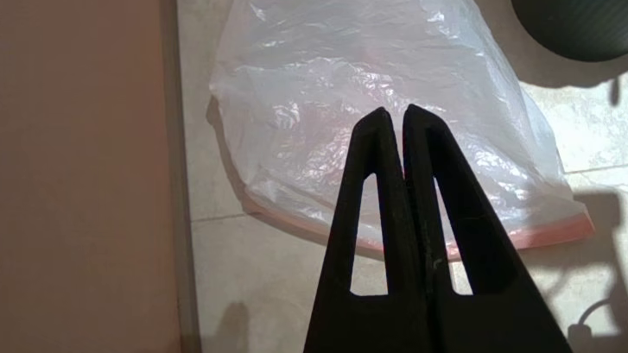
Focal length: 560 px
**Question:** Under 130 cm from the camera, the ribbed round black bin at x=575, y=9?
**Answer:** yes

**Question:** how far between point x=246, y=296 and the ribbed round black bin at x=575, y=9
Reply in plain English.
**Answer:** Between point x=246, y=296 and the ribbed round black bin at x=575, y=9, the distance is 48.7 cm.

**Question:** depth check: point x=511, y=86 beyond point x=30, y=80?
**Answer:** yes

